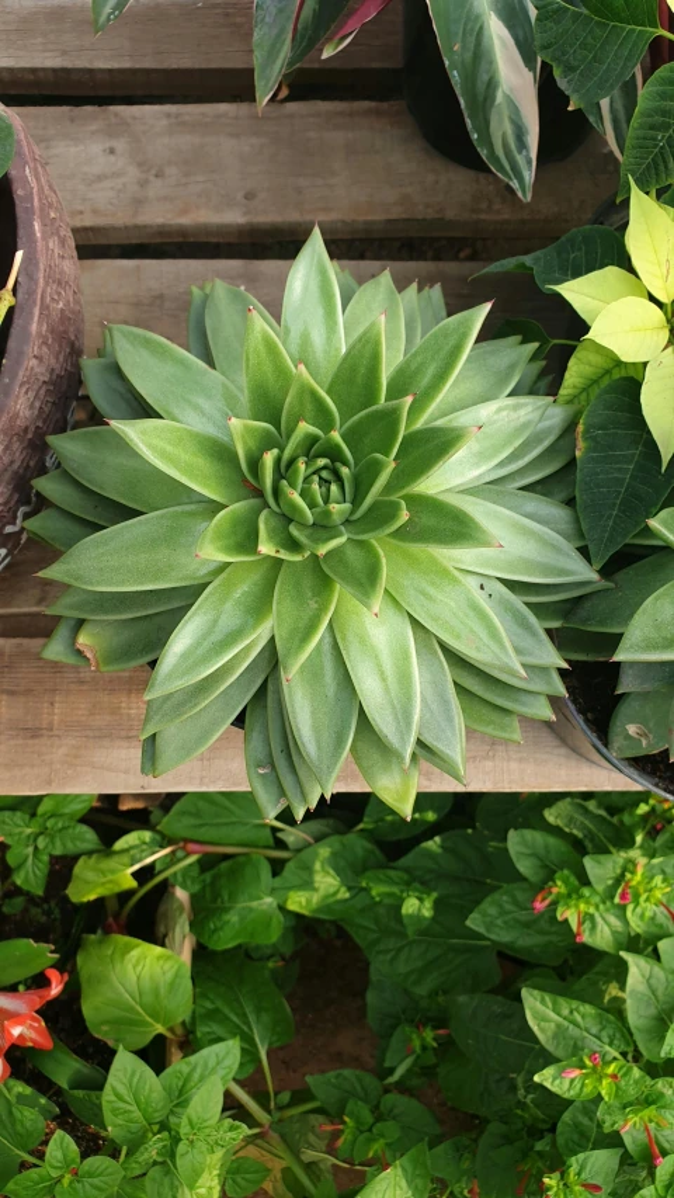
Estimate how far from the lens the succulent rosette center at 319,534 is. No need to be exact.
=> roughly 65 cm
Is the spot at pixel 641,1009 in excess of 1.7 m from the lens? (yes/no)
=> no
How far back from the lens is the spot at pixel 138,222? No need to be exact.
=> roughly 88 cm
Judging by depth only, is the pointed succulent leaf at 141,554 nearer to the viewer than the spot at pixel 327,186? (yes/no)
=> yes
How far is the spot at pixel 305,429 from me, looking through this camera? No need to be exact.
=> roughly 64 cm
